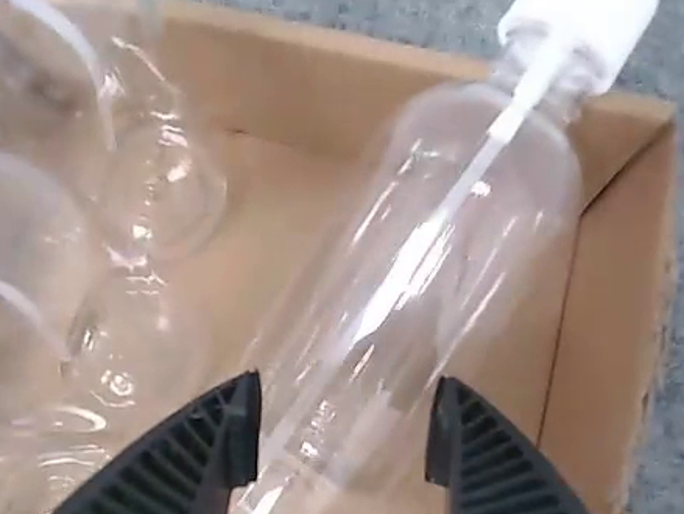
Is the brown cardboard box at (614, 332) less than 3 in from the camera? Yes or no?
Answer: No.
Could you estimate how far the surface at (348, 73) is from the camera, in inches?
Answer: Estimated at 6.4 in.
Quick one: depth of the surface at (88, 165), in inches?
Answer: That's 8.0 in.
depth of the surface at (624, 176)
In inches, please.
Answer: About 6.7 in.
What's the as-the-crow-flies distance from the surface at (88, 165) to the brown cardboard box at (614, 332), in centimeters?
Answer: 14.7 cm
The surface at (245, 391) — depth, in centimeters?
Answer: It's about 12.0 cm away.
